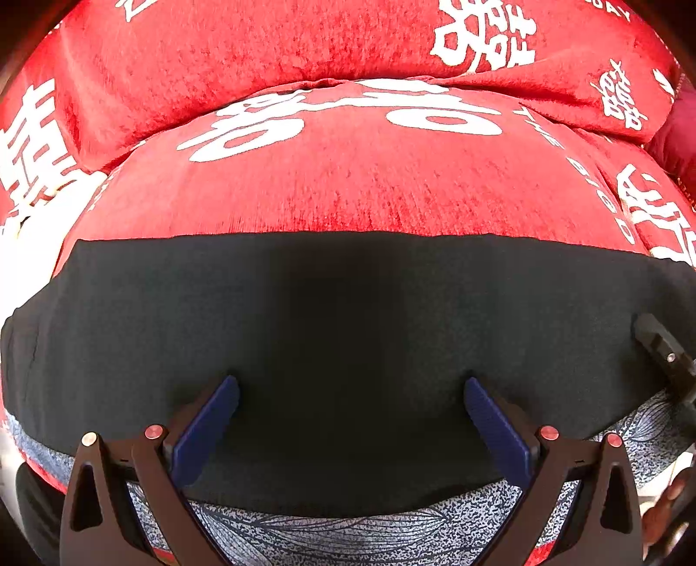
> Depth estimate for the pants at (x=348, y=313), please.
115 mm
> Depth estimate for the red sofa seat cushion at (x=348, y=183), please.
165 mm
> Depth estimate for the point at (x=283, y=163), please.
184 mm
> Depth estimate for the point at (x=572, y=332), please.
107 mm
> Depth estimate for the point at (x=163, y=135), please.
276 mm
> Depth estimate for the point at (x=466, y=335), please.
110 mm
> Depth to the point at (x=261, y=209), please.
159 mm
